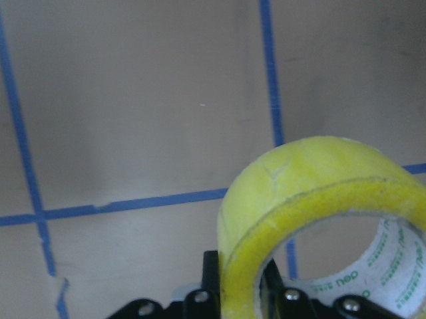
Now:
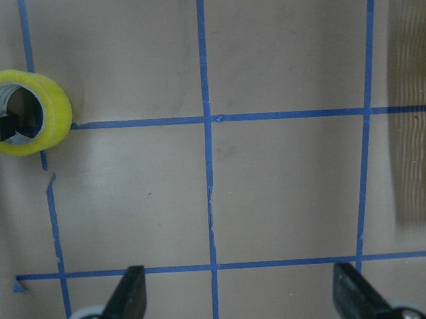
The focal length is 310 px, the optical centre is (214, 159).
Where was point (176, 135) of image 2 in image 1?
hidden
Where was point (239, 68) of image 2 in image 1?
[327, 108]
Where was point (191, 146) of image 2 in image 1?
hidden
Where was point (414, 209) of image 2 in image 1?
out of view
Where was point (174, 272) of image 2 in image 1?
out of view
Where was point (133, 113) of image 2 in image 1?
[175, 184]
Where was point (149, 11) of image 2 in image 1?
[193, 36]
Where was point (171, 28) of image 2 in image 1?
[226, 59]
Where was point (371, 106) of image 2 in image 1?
out of view
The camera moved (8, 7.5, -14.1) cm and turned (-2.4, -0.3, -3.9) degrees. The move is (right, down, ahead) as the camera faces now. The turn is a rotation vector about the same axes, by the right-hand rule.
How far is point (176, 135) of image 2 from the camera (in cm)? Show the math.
Same point in image 1: hidden, so can't triangulate
Depth by eye ≈ 45.8 cm
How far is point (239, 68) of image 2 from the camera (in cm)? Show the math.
Same point in image 1: (327, 108)
Lens distortion: small
Corrected for the turn = (327, 108) rotated by (2.4, 0.3, 3.9) degrees = (333, 102)
Parallax in x = 333 - 239 = 94 px
Pixels from centre = 333 - 214 = 119 px
Depth = (focal length × move right - pixels from centre × move ahead) / parallax = (310 × 8 - 119 × (-14.1)) / 94 = (2480 - (-1677.9)) / 94 = 4157.9 / 94 = 44.2 cm
